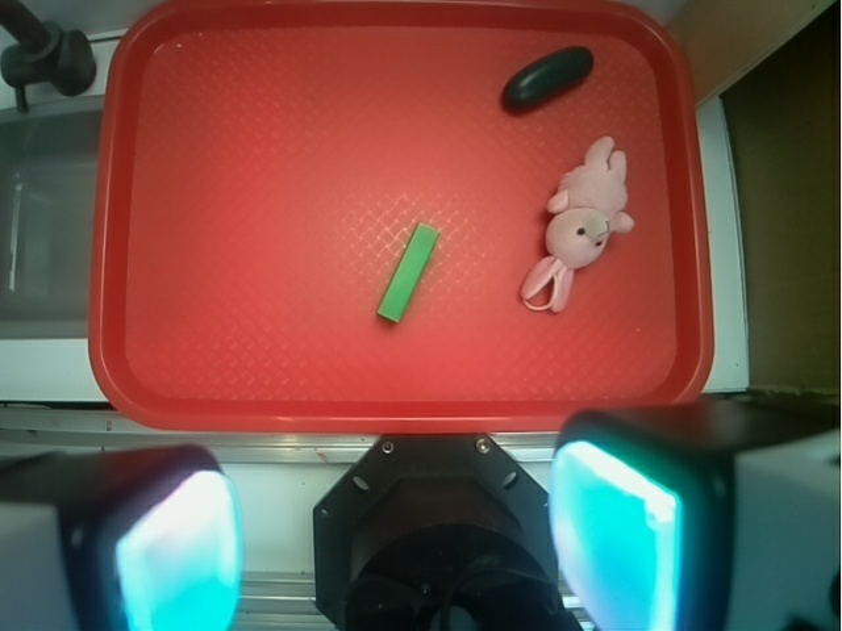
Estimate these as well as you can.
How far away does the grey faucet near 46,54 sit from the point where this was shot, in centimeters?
about 27.3 cm
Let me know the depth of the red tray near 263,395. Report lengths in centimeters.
about 29.6 cm
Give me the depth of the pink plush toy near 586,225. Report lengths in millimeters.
about 278 mm
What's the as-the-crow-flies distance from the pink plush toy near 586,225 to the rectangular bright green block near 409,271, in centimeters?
about 11.8 cm
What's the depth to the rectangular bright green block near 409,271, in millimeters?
about 281 mm
